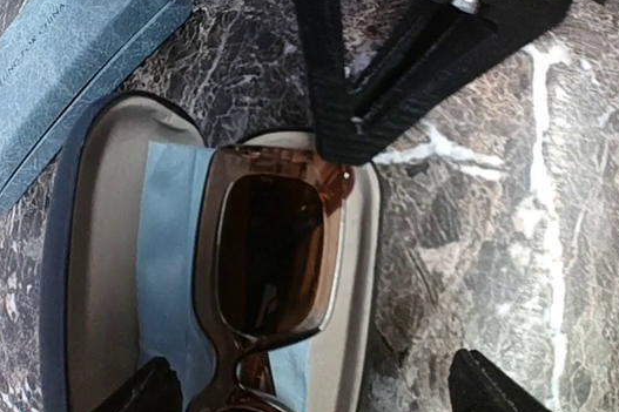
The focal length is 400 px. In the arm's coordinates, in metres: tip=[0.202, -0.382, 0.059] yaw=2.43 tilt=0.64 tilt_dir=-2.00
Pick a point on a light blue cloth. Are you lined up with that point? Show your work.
Light blue cloth: pixel (172, 333)
Spot straight below the gripper: (336, 347)
Gap right in the picture ≈ -0.047 m
Gap up in the picture ≈ 0.007 m
Picture right, in the arm's axes = (cos(yaw), sin(yaw)) = (cos(2.43), sin(2.43)) = (-0.757, 0.653)
Picture up, in the arm's axes = (-sin(yaw), cos(yaw)) = (-0.653, -0.757)
Move = gap right · picture right + gap up · picture up = -0.047 · (-0.757, 0.653) + 0.007 · (-0.653, -0.757) = (0.031, -0.036) m
New position = tip + move = (0.202, -0.382) + (0.031, -0.036) = (0.233, -0.418) m
Distance to move = √(0.031² + (-0.036)²) = 0.048 m
Lined up (within 0.02 m)? 0.048 ≥ 0.02, so no
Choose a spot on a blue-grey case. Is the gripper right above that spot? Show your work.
Blue-grey case: pixel (112, 4)
Spot straight below the gripper: (336, 347)
Gap right in the picture ≈ -0.085 m
Gap up in the picture ≈ 0.129 m
Picture right, in the arm's axes = (cos(yaw), sin(yaw)) = (cos(2.43), sin(2.43)) = (-0.757, 0.653)
Picture up, in the arm's axes = (-sin(yaw), cos(yaw)) = (-0.653, -0.757)
Move = gap right · picture right + gap up · picture up = -0.085 · (-0.757, 0.653) + 0.129 · (-0.653, -0.757) = (-0.020, -0.153) m
New position = tip + move = (0.202, -0.382) + (-0.020, -0.153) = (0.182, -0.535) m
Distance to move = √((-0.020)² + (-0.153)²) = 0.154 m
Lined up (within 0.02 m)? 0.154 ≥ 0.02, so no
